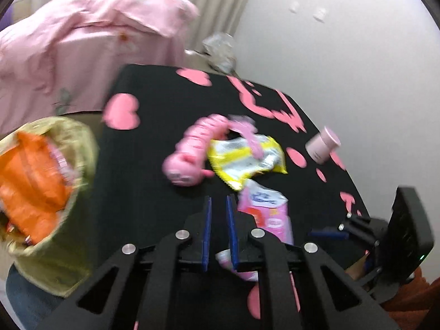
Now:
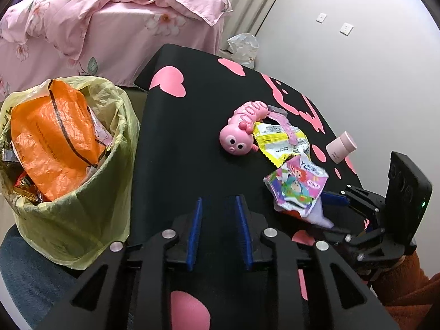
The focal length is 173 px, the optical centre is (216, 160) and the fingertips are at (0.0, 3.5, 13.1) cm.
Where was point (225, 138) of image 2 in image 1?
[168, 172]
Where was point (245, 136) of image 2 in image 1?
[188, 167]
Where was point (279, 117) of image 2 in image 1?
[243, 128]
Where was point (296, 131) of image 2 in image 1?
[263, 141]
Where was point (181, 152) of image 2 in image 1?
[129, 192]
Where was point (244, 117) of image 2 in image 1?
[193, 140]
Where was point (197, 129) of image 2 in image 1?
[146, 162]
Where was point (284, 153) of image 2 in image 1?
[245, 172]
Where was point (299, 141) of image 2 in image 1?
[265, 153]
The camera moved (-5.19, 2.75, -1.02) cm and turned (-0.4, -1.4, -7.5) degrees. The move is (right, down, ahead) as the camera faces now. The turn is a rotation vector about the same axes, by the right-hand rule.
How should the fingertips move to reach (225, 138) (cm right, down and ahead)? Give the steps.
In image 1: (168, 172)
Lens distortion: small
Without the rotation = (168, 172) rotated by (0.4, 1.4, 7.5) degrees = (171, 165)
Parallax in x = 171 - 225 = -54 px
Pixels from centre = 171 - 216 = -45 px
Depth = (focal length × move right - pixels from centre × move ahead) / parallax = (173 × (-5.19) - (-45) × (-1.02)) / (-54) = (-897.87 - 45.9) / (-54) = -943.77 / (-54) = 17.5 cm
Right of the camera = (x - centre x) × depth / focal length = (225 - 216) × 17.5 / 173 = 0.9 cm
Down from the camera = (y - centre y) × depth / focal length = (138 - 160) × 17.5 / 173 = -2.2 cm
Offset = (right, down, depth) - fingertips = (0.9, -2.2, 17.5) - (0.0, 3.5, 13.1) = (0.9, -5.7, 4.4) cm
Would closing now pinch that exact spot? no
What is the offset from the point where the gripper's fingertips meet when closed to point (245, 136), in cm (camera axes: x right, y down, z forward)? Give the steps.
In image 1: (188, 167)
Lens distortion: small
Without the rotation = (188, 167) rotated by (0.4, 1.4, 7.5) degrees = (192, 162)
Parallax in x = 192 - 245 = -53 px
Pixels from centre = 192 - 216 = -24 px
Depth = (focal length × move right - pixels from centre × move ahead) / parallax = (173 × (-5.19) - (-24) × (-1.02)) / (-53) = (-897.87 - 24.48) / (-53) = -922.35 / (-53) = 17.4 cm
Right of the camera = (x - centre x) × depth / focal length = (245 - 216) × 17.4 / 173 = 2.9 cm
Down from the camera = (y - centre y) × depth / focal length = (136 - 160) × 17.4 / 173 = -2.4 cm
Offset = (right, down, depth) - fingertips = (2.9, -2.4, 17.4) - (0.0, 3.5, 13.1) = (2.9, -5.9, 4.3) cm
Would closing now pinch that exact spot? no
